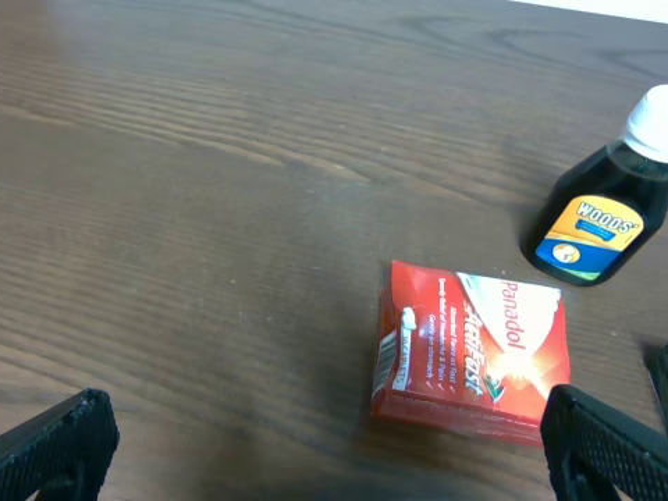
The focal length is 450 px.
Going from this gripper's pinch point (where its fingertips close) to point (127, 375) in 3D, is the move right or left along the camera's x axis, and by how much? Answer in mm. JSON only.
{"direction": "left", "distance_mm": 96}

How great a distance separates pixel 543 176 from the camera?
32.9cm

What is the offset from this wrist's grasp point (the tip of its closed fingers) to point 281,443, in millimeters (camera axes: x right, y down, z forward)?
(-19, 53, 106)

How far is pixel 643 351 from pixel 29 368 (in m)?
0.315

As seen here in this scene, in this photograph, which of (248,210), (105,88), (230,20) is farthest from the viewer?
(230,20)

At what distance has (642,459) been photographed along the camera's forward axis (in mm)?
64

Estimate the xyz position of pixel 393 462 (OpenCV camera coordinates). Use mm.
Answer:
(26, 94, 200)

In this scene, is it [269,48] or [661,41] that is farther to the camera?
[661,41]

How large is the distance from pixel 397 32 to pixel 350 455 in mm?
397

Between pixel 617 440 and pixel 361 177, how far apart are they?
258 mm

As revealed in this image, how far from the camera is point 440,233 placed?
287 mm

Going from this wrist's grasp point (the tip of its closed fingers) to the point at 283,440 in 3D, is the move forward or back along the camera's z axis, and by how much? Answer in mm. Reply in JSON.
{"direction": "forward", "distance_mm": 107}

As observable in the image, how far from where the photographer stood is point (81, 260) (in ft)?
0.832

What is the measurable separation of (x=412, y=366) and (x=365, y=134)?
20.3 cm

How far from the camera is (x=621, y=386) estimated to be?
232mm

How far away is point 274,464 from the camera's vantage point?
0.642ft

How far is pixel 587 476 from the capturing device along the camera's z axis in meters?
0.069

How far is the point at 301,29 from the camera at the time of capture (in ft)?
1.439

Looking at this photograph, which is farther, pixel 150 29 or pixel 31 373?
pixel 150 29

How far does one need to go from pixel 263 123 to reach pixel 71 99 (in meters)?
0.154

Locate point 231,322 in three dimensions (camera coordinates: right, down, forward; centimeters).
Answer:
(-5.4, 3.8, 23.7)

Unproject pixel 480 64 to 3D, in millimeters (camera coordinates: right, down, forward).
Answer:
(135, -171, 420)

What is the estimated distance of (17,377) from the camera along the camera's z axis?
8.25 inches

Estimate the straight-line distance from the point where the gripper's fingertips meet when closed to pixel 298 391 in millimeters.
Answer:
127

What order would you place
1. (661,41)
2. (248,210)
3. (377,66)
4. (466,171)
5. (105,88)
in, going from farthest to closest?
(661,41) > (377,66) > (105,88) > (466,171) > (248,210)

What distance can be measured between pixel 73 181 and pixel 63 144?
0.043 m
